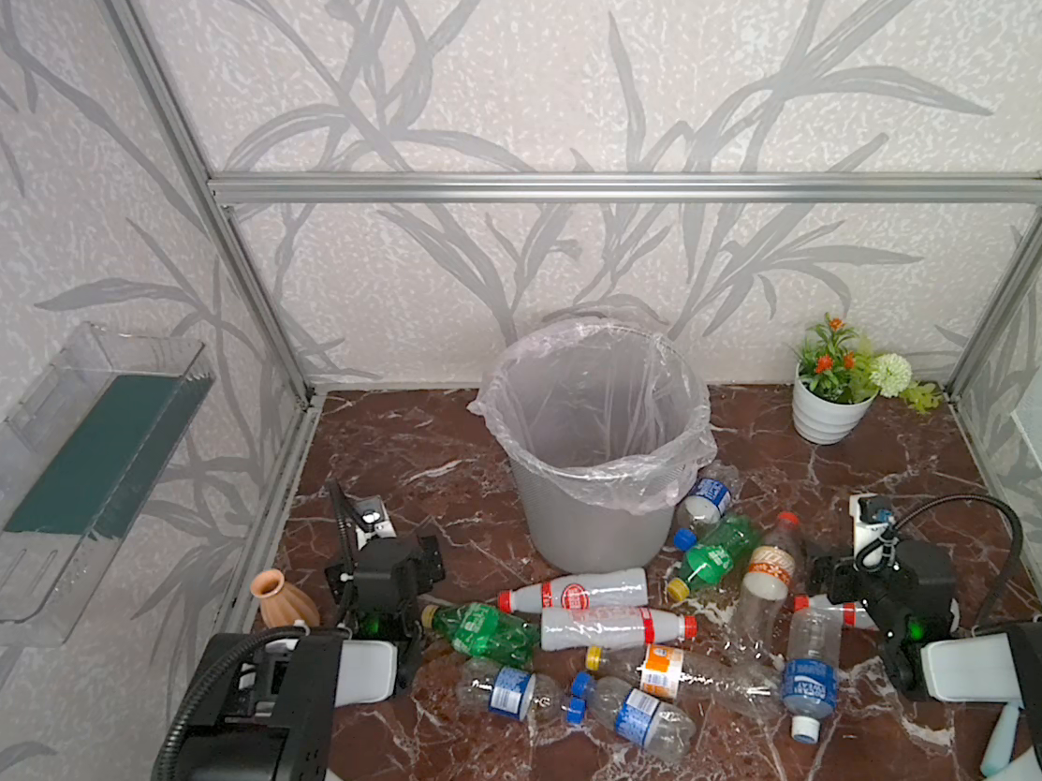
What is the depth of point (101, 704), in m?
0.788
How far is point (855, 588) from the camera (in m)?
0.846
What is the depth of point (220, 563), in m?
1.032
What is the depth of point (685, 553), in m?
0.982
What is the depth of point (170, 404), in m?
0.713
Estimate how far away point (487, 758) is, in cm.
83.6
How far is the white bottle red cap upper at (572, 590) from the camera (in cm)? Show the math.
True size ~ 20.6 cm
Edges: (497, 595), (647, 585)
Apparent size = sqrt((647 - 497)**2 + (595 - 585)**2) = 150 px
Focal length ~ 690 px
Depth = focal length * true size / apparent size = 690 * 20.6 / 150 = 94.8 cm
